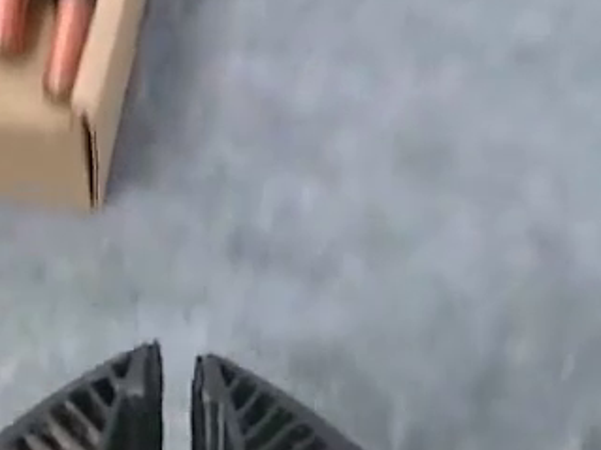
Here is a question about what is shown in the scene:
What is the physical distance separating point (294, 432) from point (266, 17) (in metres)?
0.175

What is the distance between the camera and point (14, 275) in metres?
0.211

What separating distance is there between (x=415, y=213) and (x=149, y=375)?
128 millimetres

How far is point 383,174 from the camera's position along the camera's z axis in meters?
0.240

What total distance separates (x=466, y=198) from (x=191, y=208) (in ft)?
0.248

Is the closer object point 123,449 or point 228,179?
point 123,449

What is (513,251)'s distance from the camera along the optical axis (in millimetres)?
234

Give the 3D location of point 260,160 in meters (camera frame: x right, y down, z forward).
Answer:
(-0.011, -0.018, 0.236)

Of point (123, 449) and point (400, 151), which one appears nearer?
point (123, 449)

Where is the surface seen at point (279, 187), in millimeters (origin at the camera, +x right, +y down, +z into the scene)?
(-6, -10, 234)

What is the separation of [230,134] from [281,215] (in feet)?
0.094

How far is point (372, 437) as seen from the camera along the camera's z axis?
206 mm

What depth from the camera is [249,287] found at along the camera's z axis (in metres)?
0.219

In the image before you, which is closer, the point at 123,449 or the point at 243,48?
the point at 123,449

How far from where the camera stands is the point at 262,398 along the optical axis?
118 millimetres

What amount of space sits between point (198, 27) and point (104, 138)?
6.3 cm

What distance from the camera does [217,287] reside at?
0.715 feet

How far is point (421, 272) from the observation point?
228 millimetres

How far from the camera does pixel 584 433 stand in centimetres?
21.4

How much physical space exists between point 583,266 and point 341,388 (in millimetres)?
75

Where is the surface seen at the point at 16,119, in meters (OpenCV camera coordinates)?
(-0.064, -0.024, 0.187)
